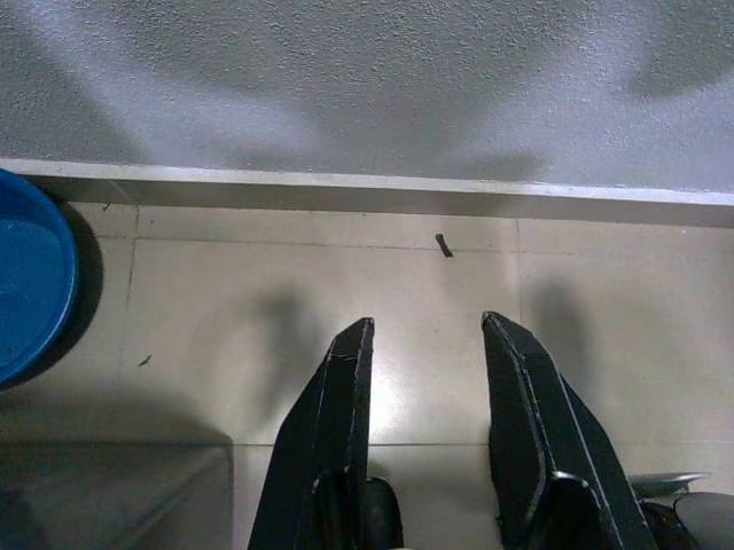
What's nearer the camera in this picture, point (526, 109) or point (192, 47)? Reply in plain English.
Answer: Point (192, 47).
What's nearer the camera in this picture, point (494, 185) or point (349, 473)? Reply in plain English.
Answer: Point (349, 473).
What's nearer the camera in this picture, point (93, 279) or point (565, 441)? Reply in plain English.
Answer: Point (565, 441).
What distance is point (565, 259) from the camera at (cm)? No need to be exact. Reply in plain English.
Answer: Point (565, 259) sits about 74 cm away.
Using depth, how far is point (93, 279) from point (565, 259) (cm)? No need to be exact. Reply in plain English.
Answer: roughly 71 cm
